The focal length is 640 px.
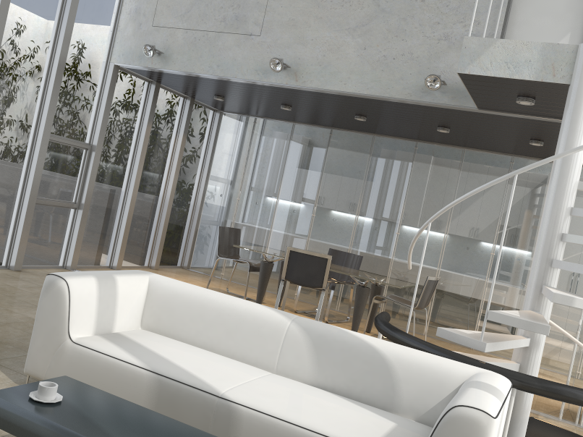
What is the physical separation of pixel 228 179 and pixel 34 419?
815 cm

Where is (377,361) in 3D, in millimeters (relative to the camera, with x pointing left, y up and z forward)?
(-489, -808, 3665)

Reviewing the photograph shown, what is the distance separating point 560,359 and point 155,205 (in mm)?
6030

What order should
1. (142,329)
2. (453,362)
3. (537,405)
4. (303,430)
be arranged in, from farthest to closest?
(537,405) → (142,329) → (453,362) → (303,430)

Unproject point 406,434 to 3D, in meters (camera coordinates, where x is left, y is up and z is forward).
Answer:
(-0.57, -1.07, 3.23)

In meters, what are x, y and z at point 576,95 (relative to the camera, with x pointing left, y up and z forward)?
(-2.09, 0.91, 4.72)

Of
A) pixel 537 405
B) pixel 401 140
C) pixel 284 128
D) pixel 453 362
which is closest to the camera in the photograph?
pixel 453 362

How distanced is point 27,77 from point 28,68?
0.10 meters

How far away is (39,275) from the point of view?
7.35 metres

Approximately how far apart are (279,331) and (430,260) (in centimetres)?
558

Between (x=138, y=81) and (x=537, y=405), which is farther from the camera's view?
(x=138, y=81)

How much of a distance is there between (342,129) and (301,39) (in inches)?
111

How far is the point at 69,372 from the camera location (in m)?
3.62

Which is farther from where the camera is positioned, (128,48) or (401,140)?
(401,140)

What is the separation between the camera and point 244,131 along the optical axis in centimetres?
1040

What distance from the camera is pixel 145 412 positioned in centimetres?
272

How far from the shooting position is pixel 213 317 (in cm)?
409

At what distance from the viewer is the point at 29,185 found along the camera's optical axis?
729 centimetres

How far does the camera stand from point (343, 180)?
9.68 meters

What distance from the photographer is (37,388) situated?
2.73 m

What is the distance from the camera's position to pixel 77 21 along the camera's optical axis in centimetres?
753

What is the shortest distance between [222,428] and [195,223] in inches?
299

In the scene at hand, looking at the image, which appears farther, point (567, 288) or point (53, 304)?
point (567, 288)
